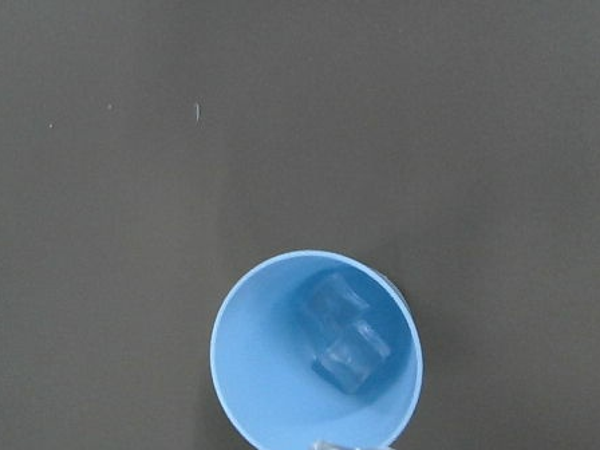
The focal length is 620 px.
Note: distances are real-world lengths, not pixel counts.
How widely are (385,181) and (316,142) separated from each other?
39 millimetres

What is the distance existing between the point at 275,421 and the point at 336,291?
72mm

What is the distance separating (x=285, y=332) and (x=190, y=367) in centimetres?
6.9

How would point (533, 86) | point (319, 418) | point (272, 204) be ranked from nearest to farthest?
point (319, 418), point (533, 86), point (272, 204)

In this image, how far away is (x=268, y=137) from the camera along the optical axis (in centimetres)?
31.1

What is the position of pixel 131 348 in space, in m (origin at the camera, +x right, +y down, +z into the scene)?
(-0.089, 0.066, 0.330)

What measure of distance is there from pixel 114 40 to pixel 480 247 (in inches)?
8.65

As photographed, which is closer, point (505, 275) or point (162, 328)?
point (505, 275)

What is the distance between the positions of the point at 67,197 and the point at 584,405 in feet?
0.908

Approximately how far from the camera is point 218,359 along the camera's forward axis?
0.753 ft

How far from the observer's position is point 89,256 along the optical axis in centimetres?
33.7

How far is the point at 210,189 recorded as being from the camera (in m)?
0.318

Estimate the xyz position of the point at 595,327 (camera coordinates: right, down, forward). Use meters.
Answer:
(0.128, 0.044, 0.272)

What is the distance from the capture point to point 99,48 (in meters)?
0.336

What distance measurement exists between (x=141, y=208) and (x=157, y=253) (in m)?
0.026

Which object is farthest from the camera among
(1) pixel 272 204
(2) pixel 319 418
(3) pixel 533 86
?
(1) pixel 272 204

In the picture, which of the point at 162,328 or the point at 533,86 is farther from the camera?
the point at 162,328

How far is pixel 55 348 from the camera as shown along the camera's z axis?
34.2 cm

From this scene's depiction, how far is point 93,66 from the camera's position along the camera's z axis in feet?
1.105

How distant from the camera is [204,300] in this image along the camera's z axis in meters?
0.319

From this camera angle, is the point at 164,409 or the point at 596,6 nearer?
the point at 596,6

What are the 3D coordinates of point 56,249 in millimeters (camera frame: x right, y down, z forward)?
(-134, 14, 342)

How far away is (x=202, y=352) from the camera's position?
319 mm
